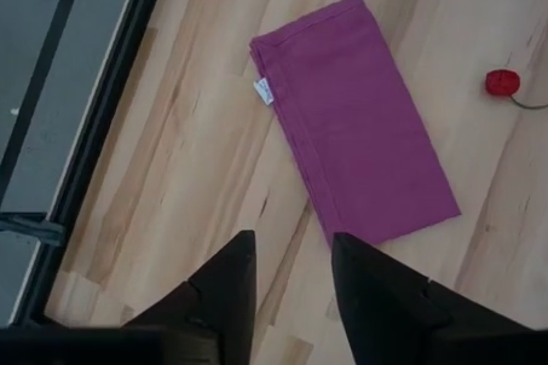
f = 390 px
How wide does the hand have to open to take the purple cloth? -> 0.118 m
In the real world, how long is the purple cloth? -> 0.225 m
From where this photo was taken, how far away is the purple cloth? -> 0.360 m
